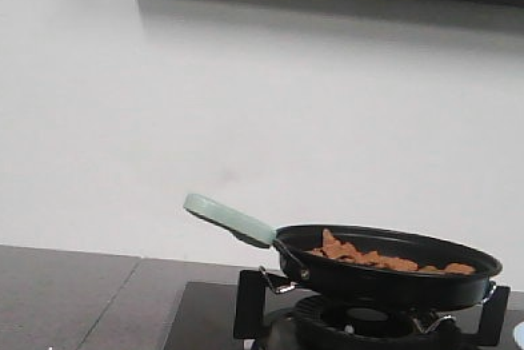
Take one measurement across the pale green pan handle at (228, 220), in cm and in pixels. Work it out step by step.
True size ≈ 6.3 cm
Edges: (184, 201), (274, 241)
Size in the image = √((274 - 184)² + (241 - 201)²) = 98 px
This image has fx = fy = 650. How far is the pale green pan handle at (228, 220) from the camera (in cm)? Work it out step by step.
Distance = focal length × true size / size in the image = 650 × 6.3 / 98 = 41.8 cm
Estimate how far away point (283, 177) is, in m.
0.73
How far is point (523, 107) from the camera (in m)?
0.72
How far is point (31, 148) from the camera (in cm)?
72.0
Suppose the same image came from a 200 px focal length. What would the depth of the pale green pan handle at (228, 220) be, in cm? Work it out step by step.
Distance = focal length × true size / size in the image = 200 × 6.3 / 98 = 12.9 cm
